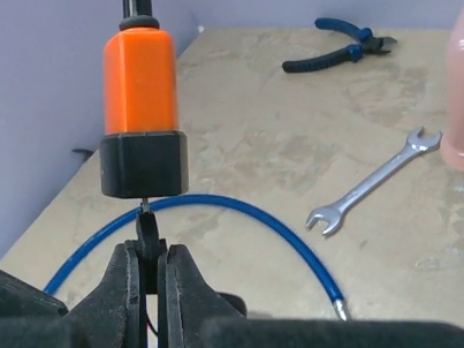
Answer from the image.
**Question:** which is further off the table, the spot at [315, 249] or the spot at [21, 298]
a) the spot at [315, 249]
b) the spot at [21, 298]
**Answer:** b

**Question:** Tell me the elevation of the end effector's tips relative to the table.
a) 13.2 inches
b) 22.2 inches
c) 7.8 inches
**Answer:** a

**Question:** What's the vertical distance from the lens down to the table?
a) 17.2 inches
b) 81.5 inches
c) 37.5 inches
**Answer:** a

